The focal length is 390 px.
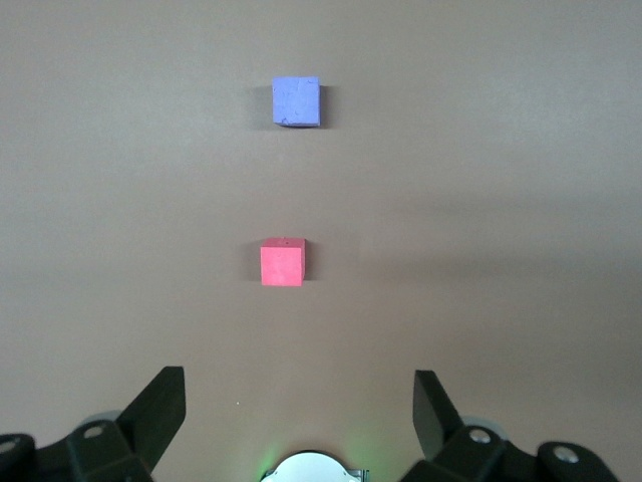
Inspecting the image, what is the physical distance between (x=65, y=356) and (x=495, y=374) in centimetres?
74.9

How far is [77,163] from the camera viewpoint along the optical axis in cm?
60.0

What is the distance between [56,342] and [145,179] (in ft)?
1.111

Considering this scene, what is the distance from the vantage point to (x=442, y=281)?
62.9 cm

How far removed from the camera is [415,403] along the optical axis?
0.159 metres

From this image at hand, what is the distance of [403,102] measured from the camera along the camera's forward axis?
1.869ft

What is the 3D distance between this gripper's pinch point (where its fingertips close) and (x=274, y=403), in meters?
0.574

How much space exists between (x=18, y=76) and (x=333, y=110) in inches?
18.52

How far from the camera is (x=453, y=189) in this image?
595 mm

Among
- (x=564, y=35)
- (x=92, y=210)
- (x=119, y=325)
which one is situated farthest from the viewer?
(x=119, y=325)

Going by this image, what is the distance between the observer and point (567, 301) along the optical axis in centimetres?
63.1

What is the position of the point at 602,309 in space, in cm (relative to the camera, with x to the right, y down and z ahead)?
(45.7, 10.6, 63.3)

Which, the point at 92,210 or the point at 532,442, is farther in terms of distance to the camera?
the point at 532,442

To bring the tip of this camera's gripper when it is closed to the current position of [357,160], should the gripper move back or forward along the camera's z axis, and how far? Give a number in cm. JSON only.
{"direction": "forward", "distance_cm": 42.6}

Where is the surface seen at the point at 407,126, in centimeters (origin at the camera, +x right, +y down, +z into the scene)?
(12.4, -17.7, 57.7)

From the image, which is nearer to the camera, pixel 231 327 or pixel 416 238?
pixel 416 238

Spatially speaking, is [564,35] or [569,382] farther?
[569,382]

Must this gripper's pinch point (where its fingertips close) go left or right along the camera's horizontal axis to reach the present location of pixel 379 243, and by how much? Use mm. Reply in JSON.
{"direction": "right", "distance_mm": 98}

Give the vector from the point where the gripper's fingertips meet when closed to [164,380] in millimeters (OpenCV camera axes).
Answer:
(-45, -16, -30)

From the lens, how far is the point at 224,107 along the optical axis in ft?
1.894

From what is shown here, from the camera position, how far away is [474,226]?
0.607 metres

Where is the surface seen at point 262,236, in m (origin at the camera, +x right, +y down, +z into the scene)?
(-0.098, -0.014, 0.620)

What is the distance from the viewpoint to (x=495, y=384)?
66.8cm

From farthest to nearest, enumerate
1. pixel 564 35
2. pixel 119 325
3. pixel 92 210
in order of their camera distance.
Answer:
1. pixel 119 325
2. pixel 92 210
3. pixel 564 35

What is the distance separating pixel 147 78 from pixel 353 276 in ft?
1.417

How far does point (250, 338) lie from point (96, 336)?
0.879 ft

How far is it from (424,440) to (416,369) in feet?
1.858
